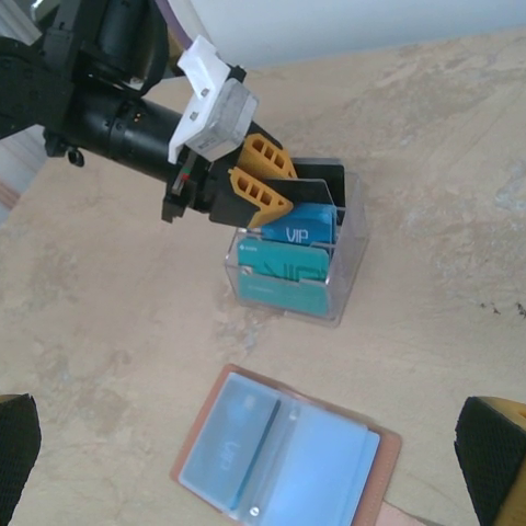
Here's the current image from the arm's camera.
As pictured, is the card holder at (x=283, y=455) to the left or the right of the gripper fingers?

Right

On screen, relative to the card holder at (x=283, y=455), is the box at (x=299, y=263) up or down?

Up

is the box at (x=299, y=263) on the left of the claw? Write 1 for yes and 0 for no.

0

Which vertical direction in the image leads the gripper away from the bluish credit card?

Up

Will moving the gripper forward by 13 inches undershoot the bluish credit card at the fingertips? Write 1 for yes and 0 for no.

0

